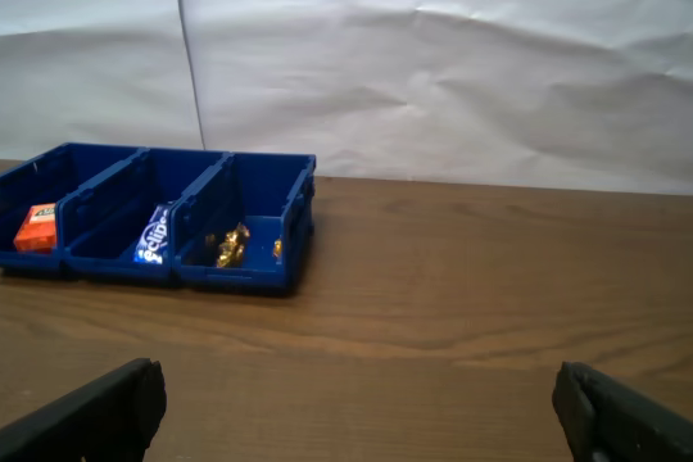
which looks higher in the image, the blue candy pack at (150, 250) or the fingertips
The blue candy pack at (150, 250) is higher in the image.
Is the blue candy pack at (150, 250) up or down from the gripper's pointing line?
To aim directly at the blue candy pack at (150, 250), the end effector must shift, in its own frame, down.
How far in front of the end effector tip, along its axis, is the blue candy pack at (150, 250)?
I'd say 25.8 cm.
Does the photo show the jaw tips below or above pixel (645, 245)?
In the photo, the jaw tips are below pixel (645, 245).
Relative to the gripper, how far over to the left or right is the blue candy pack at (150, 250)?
For the blue candy pack at (150, 250): 20.2 cm to the left.
